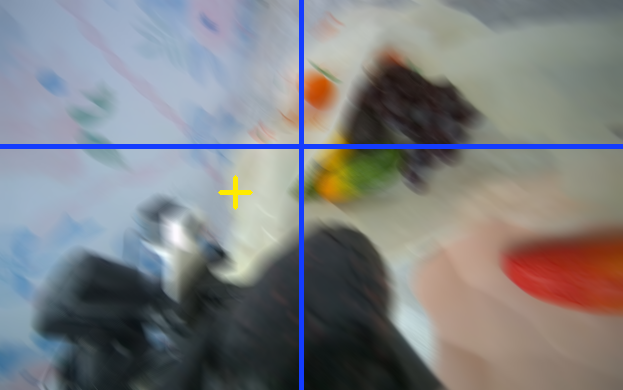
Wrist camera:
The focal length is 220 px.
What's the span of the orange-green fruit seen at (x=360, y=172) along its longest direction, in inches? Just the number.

4.7

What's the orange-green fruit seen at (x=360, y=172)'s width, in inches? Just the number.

1.8

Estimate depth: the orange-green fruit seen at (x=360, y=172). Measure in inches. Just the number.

11.6

